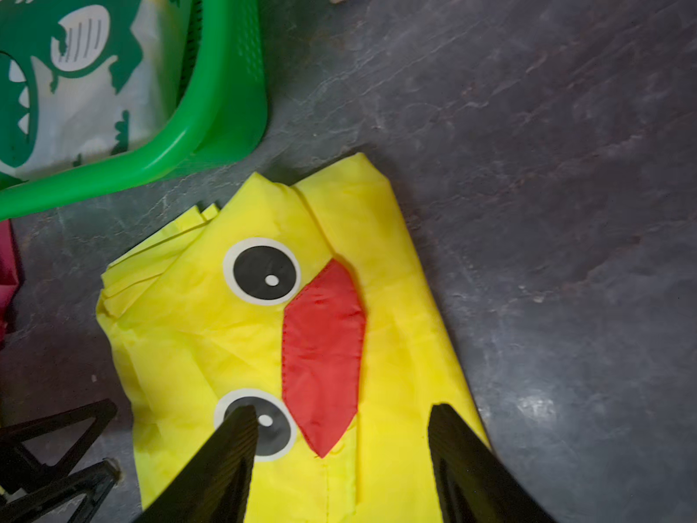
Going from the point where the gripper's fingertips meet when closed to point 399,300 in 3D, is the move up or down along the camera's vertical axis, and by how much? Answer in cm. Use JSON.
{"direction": "up", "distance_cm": 2.7}

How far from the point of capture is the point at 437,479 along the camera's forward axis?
0.088m

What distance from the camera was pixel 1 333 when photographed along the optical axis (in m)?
0.305

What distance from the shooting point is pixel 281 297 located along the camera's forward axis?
0.670ft

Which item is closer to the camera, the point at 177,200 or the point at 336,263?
the point at 336,263

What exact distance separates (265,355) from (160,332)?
0.292 ft

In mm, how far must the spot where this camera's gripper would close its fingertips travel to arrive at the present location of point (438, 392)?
109

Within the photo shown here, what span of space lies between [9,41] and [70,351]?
0.259 metres

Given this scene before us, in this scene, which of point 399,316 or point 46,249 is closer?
point 399,316

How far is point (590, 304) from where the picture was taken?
0.566 ft

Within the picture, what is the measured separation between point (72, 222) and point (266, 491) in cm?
30.6

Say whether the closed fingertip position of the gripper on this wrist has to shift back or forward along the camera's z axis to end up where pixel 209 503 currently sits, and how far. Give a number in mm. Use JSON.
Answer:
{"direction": "back", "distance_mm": 32}

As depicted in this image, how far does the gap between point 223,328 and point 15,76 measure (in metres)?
0.249

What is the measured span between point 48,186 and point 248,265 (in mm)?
115

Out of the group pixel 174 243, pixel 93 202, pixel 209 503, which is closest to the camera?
pixel 209 503

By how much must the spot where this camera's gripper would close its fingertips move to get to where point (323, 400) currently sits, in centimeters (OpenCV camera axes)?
(-1.4, 3.7, 10.2)

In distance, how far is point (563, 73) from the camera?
17.5 cm

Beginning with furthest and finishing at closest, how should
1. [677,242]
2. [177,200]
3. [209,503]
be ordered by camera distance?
[177,200], [677,242], [209,503]

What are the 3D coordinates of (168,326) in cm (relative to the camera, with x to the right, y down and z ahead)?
(-14.1, 4.7, 22.3)

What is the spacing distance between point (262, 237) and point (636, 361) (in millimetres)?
232

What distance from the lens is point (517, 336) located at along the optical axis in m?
0.183

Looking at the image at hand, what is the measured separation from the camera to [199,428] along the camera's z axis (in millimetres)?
225

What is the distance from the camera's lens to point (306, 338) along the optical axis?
7.91 inches

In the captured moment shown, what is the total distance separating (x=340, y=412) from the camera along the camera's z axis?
0.636 ft

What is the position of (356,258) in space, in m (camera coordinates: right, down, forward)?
(0.004, -0.002, 0.192)

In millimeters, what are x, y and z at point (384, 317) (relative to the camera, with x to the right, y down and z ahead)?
(22, 33, 190)

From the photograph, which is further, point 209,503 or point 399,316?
point 399,316
